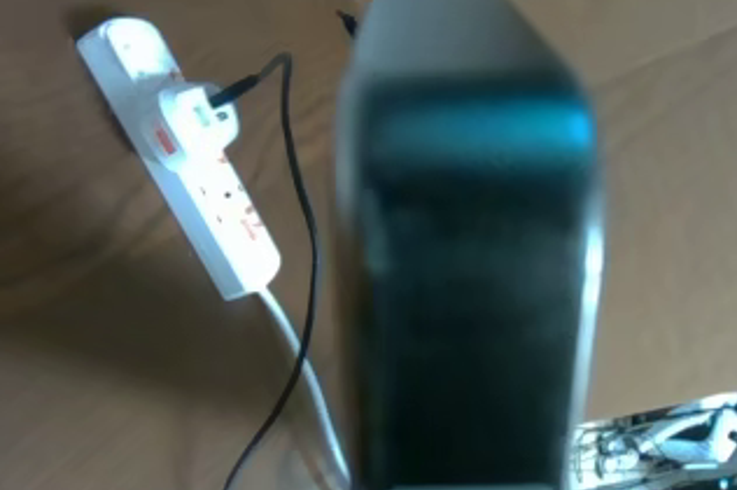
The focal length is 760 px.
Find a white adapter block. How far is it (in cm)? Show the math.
Location: (180, 134)
Opposite edges: (119, 19), (272, 275)
Apparent size = √((272 - 119)² + (275 - 19)²) = 298 px
Real size ≈ 20.3 cm
Depth = focal length × real size / apparent size = 760 × 20.3 / 298 = 51.8 cm
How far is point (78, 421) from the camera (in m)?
0.44
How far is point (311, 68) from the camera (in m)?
0.76
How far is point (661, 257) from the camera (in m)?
0.90
